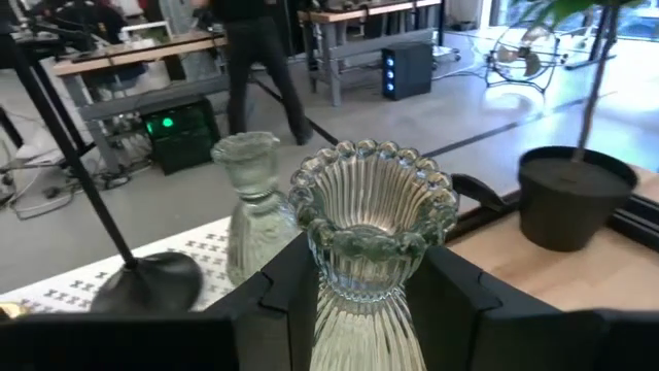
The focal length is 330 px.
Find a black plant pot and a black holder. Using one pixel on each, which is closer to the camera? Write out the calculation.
Black plant pot: pixel (575, 192), depth ~ 38.7 cm
Black holder: pixel (154, 284), depth ~ 21.0 cm
Compare the depths: 21.0 < 38.7
Answer: black holder
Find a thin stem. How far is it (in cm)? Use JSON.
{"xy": [593, 92], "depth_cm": 36.0}
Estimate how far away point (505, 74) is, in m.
3.693
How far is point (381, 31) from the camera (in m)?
3.598
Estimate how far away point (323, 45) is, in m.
3.459
